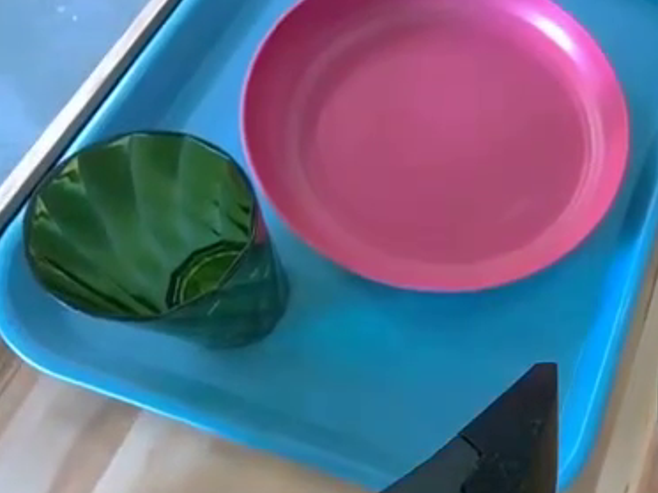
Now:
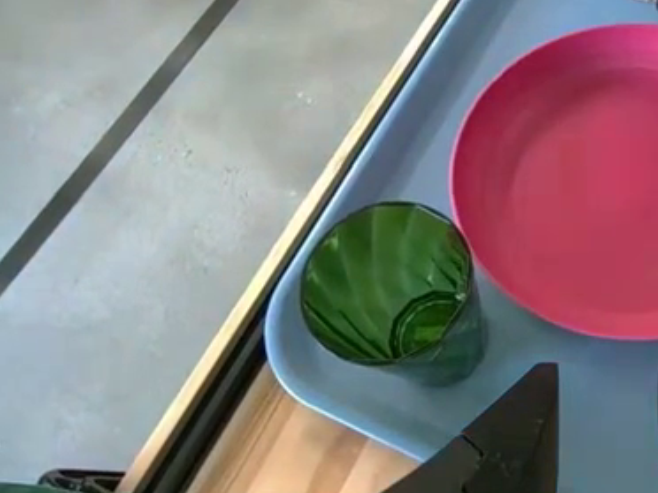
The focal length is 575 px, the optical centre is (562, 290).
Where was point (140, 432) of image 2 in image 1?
out of view
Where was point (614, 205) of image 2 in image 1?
[431, 154]
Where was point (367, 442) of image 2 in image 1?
[140, 415]
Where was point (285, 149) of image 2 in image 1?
[38, 71]
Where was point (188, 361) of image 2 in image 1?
out of view
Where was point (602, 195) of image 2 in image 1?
[417, 142]
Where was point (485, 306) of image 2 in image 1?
[282, 256]
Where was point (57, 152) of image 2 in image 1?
out of view
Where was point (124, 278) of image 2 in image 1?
out of view
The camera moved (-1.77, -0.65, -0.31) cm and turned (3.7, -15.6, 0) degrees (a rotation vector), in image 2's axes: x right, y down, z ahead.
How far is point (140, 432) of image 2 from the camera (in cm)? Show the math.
Same point in image 1: out of view, so can't triangulate
Estimated depth ≈ 125.7 cm
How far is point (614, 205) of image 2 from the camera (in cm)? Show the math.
Same point in image 1: (431, 154)
Lens distortion: small
Corrected for the turn = (431, 154) rotated by (-3.7, 15.6, 0) degrees = (590, 196)
Disparity in x = 590 - 614 = -24 px
Pixels from centre = 590 - 562 = 28 px
Depth = (focal length * move right - pixels from centre * move ahead) / disparity = (575 * (-1.77) - 28 * (-0.31)) / (-24) = (-1017.75 - (-8.68)) / (-24) = -1009.07 / (-24) = 42.0 cm
